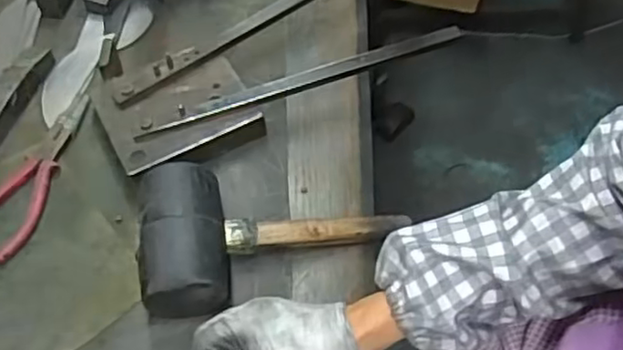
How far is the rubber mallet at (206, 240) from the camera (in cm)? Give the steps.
Opposite edges: (141, 221), (411, 221)
True size ≈ 22.5 cm
Apparent size = 411 − 141 = 270 px
Focal length ≈ 660 px
Depth = focal length × true size ÷ apparent size = 660 × 22.5 ÷ 270 = 55.0 cm
